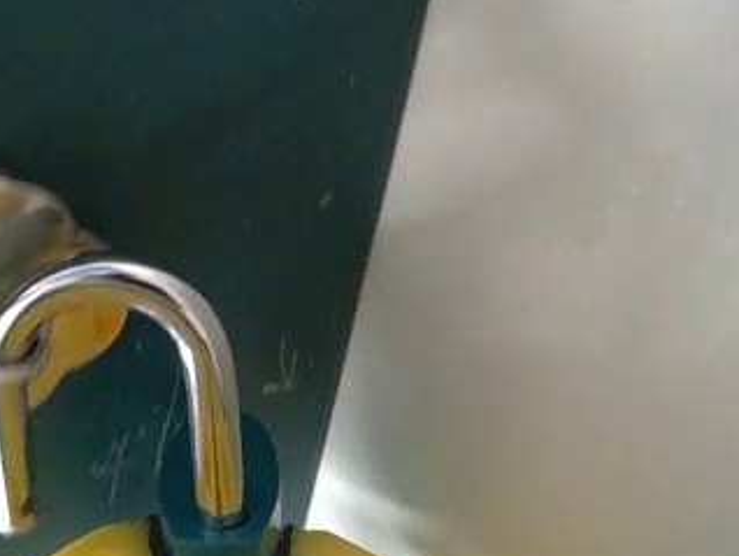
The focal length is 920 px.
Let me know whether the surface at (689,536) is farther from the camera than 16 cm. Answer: No.
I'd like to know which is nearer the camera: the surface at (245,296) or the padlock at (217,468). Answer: The padlock at (217,468) sits closer.
